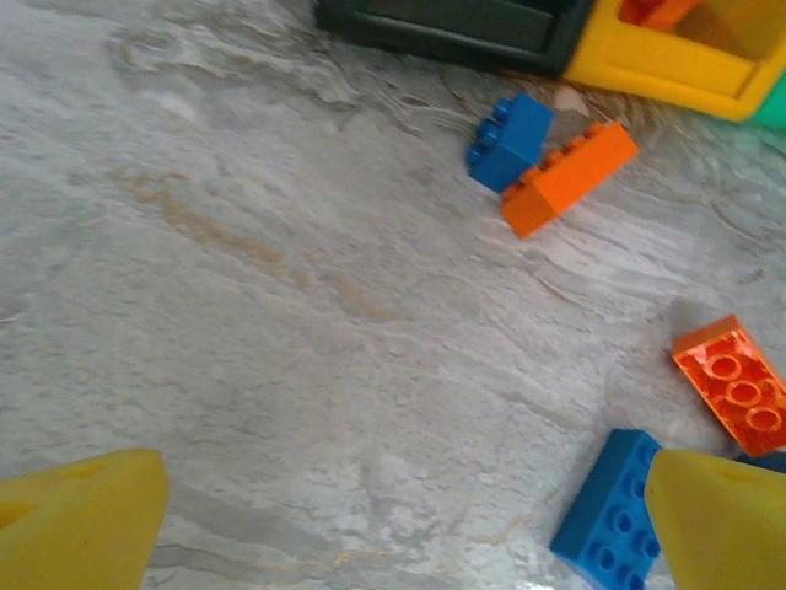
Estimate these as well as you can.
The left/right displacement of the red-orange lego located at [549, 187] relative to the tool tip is 6.2 cm to the right.
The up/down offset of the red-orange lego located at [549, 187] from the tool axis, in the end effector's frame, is 2.4 cm up.
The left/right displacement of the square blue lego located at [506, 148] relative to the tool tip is 4.3 cm to the right.
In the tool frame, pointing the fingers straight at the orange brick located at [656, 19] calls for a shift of 12.7 cm to the right and 9.4 cm up.
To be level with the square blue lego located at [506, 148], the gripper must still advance 14.6 cm.
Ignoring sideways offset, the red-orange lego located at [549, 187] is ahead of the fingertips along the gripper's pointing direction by 14.0 cm.
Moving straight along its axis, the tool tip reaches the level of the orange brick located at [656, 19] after 21.1 cm.
